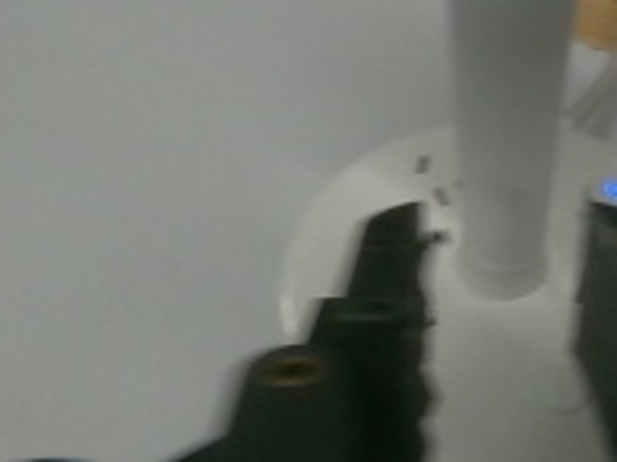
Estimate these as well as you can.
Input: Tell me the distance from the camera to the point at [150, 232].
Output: Roughly 24.3 cm
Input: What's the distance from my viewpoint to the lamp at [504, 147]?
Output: Roughly 13.2 cm
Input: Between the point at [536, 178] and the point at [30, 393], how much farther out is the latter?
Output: Roughly 7.0 cm
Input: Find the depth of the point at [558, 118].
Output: Roughly 12.9 cm
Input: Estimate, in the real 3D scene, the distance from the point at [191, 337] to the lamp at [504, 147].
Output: Roughly 11.8 cm
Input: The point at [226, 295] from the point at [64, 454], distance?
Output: Roughly 6.0 cm
